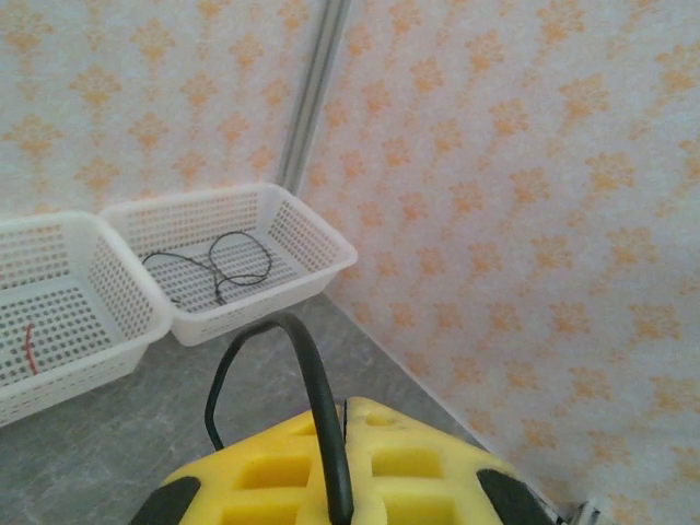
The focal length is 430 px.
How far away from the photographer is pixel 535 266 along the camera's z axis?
0.592 meters

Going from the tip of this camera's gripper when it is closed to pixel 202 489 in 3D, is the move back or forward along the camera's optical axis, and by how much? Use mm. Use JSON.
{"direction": "back", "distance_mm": 34}

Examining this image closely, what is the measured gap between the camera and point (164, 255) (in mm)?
737

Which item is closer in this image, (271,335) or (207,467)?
(207,467)

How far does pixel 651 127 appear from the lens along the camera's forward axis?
46.9cm

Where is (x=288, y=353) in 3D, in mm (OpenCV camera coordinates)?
(-88, 140, 667)

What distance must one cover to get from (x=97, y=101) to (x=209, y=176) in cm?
22.4

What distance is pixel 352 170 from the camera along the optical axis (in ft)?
2.521

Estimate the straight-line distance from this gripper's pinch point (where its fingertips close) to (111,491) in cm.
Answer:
47.8

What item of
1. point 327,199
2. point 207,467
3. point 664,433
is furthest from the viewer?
point 327,199

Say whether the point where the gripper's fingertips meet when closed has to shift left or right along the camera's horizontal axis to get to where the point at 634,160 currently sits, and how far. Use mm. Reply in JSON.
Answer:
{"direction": "right", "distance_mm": 330}

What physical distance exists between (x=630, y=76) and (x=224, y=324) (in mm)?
587

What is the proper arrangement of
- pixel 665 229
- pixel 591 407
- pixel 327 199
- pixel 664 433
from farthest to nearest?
pixel 327 199, pixel 591 407, pixel 664 433, pixel 665 229

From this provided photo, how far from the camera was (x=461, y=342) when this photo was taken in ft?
2.315

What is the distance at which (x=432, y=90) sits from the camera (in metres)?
0.630

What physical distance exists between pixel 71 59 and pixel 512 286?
63.7 centimetres

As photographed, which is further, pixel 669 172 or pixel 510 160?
pixel 510 160

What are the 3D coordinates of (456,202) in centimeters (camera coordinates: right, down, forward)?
(16.9, -9.1, 64.9)

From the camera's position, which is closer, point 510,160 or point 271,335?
point 510,160

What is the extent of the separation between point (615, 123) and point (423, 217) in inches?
11.34

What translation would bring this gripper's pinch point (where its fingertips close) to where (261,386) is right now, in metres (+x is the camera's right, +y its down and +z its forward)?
(-0.118, 0.139, 0.513)

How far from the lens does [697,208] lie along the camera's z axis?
460 millimetres

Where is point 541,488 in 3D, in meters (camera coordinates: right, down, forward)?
(0.309, 0.353, 0.669)

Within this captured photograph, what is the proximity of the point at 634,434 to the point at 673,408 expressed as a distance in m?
0.064

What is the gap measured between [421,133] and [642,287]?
14.22 inches

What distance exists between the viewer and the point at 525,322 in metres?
0.621

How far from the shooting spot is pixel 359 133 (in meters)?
0.738
